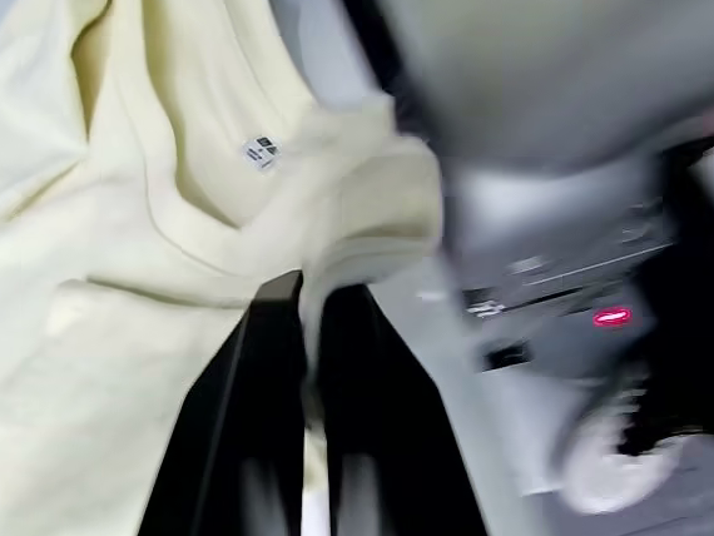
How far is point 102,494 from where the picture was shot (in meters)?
0.128

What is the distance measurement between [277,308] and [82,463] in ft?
0.397

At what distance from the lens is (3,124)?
0.569ft

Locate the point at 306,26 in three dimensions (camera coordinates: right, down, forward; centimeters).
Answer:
(-2.6, -12.1, 19.2)

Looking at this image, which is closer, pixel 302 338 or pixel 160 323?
pixel 302 338

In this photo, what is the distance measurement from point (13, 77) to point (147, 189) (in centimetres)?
9.8

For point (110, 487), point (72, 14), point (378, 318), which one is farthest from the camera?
point (72, 14)

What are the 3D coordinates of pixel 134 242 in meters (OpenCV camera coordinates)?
(-0.087, -0.010, 0.146)

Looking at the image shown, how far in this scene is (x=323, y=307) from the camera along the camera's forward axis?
0.071m

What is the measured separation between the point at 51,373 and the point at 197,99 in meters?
0.121

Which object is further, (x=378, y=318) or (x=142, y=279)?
(x=142, y=279)

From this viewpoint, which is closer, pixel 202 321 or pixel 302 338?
pixel 302 338

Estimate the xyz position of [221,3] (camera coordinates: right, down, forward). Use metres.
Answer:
(-0.058, -0.112, 0.161)

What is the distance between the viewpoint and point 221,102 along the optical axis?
155mm

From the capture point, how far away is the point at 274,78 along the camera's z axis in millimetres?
151

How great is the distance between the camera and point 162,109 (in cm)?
15.8

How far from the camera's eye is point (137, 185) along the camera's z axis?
0.153m

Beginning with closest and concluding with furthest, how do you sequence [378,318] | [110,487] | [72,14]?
1. [378,318]
2. [110,487]
3. [72,14]

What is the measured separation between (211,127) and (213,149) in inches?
0.42

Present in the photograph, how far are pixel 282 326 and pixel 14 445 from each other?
14.9 centimetres

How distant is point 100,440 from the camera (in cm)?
12.9

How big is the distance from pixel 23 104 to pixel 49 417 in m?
0.143

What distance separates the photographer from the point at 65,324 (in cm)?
13.9
